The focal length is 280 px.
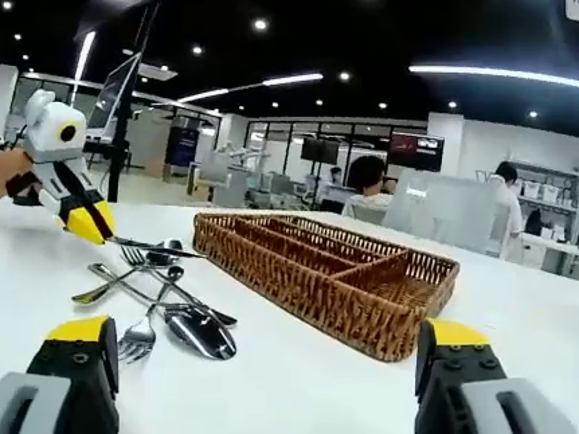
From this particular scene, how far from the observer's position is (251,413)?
0.150m

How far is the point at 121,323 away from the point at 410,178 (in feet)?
3.825

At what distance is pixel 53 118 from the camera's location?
0.219 metres

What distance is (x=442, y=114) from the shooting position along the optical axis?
470.0 cm

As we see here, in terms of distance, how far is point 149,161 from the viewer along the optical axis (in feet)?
16.811

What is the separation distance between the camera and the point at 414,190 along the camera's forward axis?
43.20 inches

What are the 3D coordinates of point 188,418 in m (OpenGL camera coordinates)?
(-0.057, -0.124, -0.131)

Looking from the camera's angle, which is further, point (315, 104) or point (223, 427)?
point (315, 104)

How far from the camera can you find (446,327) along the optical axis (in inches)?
3.93

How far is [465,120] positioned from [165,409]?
19.036ft

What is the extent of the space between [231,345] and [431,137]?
123.96 inches

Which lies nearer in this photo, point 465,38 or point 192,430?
point 192,430

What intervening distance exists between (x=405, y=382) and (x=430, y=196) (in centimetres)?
98.5

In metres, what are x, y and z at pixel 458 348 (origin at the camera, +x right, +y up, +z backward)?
(0.062, -0.049, -0.082)

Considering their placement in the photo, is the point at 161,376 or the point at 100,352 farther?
the point at 161,376

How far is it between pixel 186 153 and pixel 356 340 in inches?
220.52

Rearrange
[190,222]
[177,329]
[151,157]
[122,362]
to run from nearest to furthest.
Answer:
[122,362], [177,329], [190,222], [151,157]

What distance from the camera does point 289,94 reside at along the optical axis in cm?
545.2

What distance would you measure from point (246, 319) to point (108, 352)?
0.628ft

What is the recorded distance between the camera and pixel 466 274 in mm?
543

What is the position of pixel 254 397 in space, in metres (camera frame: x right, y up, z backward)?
(-0.021, -0.126, -0.167)

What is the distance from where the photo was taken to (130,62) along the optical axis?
61.2cm

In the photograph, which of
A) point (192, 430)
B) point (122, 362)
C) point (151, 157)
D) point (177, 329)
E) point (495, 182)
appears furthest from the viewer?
point (151, 157)
